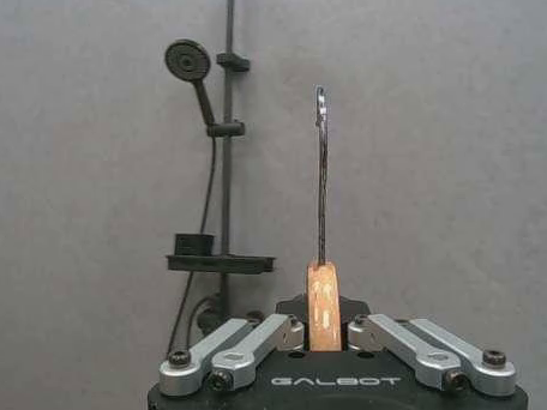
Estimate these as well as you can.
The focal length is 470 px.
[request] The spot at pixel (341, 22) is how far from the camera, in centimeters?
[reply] 124.3 centimeters.
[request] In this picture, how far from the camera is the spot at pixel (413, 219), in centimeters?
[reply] 115.2 centimeters.
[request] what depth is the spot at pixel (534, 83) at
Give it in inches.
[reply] 41.6 inches.
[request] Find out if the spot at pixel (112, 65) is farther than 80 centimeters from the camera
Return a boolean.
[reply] True
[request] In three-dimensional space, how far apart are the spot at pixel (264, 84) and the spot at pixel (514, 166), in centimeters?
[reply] 68.7 centimeters.
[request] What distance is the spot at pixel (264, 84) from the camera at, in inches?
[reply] 52.1 inches.
